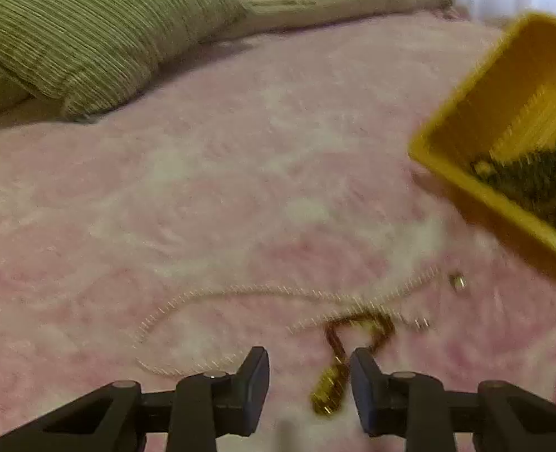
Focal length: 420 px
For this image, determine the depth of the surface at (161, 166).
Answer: Approximately 0.401 m.
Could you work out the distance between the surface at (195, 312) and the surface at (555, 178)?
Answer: Roughly 0.283 m.
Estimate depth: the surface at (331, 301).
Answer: I'd estimate 0.241 m.
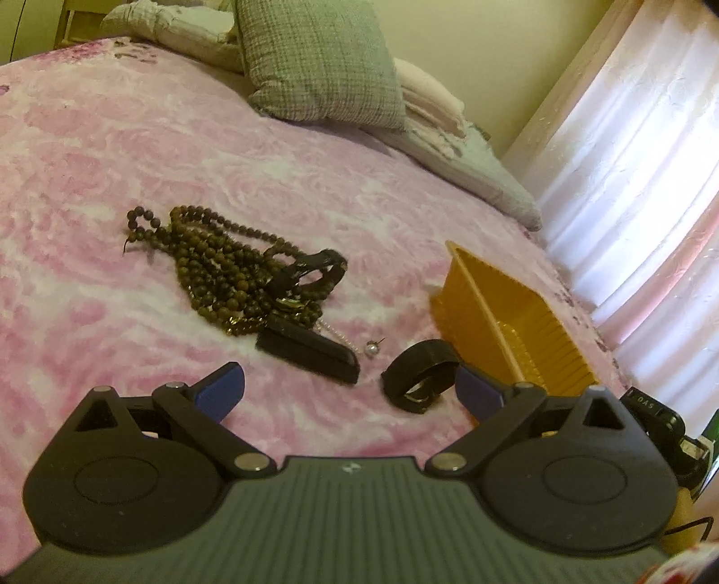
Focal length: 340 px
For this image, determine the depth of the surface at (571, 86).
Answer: Approximately 1.532 m.
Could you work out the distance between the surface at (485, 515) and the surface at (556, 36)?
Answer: Roughly 2.667 m.
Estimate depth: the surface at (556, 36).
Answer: I'd estimate 1.492 m.
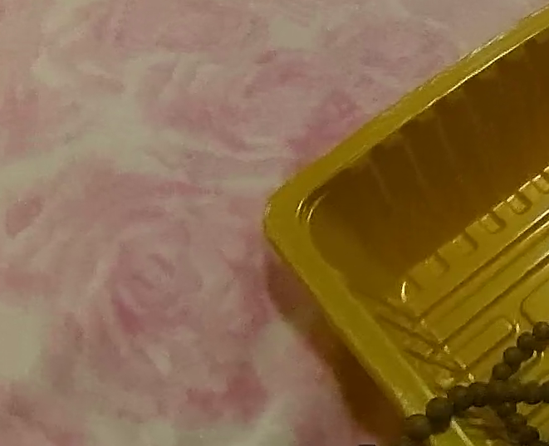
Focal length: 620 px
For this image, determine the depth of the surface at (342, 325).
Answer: Approximately 0.193 m.
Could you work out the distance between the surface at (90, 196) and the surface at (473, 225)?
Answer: Roughly 0.165 m.
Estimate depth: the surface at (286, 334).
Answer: I'd estimate 0.220 m.
